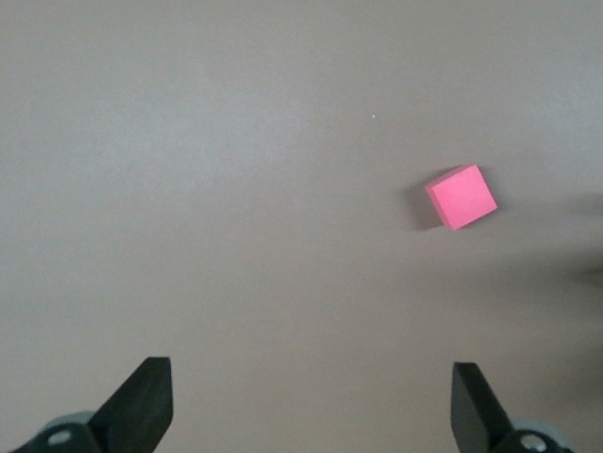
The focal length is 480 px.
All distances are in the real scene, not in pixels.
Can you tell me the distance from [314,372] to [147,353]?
0.770 feet

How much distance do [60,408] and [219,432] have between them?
23.0 cm

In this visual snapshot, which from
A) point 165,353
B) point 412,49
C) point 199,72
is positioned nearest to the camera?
point 412,49

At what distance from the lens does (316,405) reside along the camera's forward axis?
0.67 meters

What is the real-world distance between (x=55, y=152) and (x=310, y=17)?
1.267 feet

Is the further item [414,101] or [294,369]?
[294,369]

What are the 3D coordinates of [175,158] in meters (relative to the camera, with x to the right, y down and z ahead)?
(-0.167, -0.092, 0.648)

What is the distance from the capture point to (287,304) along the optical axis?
65.5 centimetres

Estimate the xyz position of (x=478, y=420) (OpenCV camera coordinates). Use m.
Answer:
(0.045, 0.049, 0.118)

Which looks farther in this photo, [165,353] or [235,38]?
[165,353]

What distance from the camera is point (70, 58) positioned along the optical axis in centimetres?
64.8

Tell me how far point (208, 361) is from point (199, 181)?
0.815 ft

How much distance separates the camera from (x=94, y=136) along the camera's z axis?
2.158 ft

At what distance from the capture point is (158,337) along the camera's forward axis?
0.68 metres

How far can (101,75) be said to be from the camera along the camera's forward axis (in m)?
0.65

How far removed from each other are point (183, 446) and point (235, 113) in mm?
471

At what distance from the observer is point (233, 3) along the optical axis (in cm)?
61.2

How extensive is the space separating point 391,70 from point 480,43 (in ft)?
0.39

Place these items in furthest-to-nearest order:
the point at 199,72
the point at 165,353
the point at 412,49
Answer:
the point at 165,353 > the point at 199,72 > the point at 412,49

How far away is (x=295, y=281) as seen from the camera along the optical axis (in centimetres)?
64.9

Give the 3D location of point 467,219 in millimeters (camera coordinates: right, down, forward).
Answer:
(198, -8, 556)

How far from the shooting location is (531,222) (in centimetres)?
60.0

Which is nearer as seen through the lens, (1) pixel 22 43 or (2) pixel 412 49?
(2) pixel 412 49
